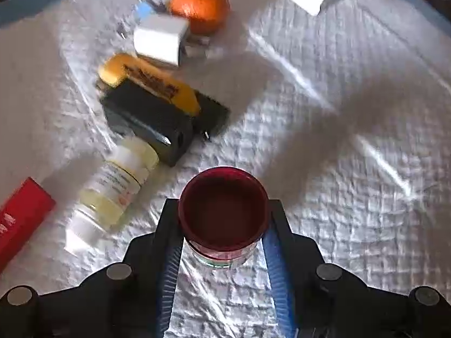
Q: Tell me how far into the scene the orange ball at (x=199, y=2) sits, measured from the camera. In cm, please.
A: 20.7 centimetres.
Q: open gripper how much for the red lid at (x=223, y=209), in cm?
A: 3.0 centimetres.
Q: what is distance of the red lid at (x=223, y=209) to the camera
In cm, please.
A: 11.0 centimetres.
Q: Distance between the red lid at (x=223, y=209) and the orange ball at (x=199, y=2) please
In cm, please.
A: 14.9 centimetres.
